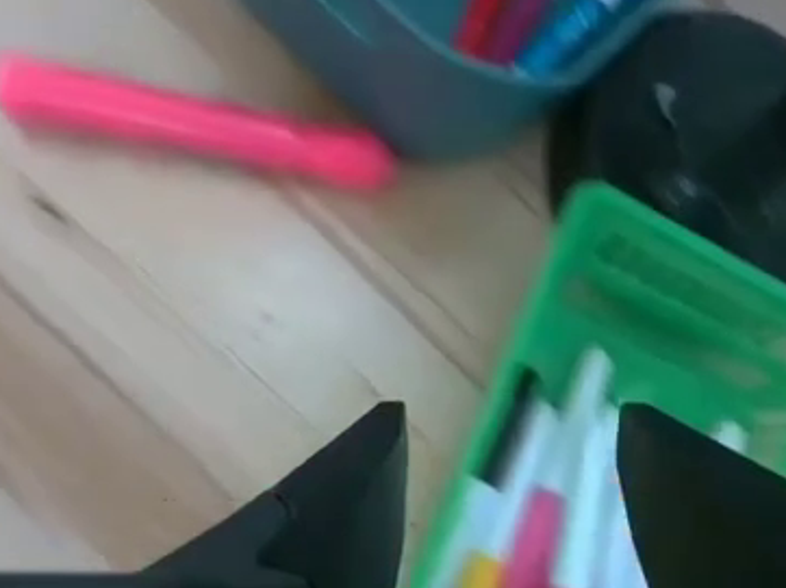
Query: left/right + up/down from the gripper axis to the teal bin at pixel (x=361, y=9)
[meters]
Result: The in-plane displacement from the gripper axis to the teal bin at pixel (x=361, y=9) amounts to 0.033 m left and 0.064 m up.
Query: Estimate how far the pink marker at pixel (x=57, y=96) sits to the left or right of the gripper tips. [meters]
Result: 0.127 m left, roughly.
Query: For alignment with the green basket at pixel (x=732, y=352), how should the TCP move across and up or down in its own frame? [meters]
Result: It's 0.085 m right and 0.042 m down in the gripper's frame.
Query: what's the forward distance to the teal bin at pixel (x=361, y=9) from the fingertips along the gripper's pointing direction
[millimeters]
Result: Approx. 100 mm.
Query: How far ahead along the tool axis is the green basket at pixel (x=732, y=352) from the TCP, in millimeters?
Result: Looks like 121 mm.
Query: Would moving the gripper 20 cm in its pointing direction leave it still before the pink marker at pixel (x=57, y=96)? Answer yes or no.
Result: no
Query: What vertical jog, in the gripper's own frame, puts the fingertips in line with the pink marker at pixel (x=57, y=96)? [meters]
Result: The gripper's vertical error to the pink marker at pixel (x=57, y=96), expressed in its own frame, is 0.041 m up.
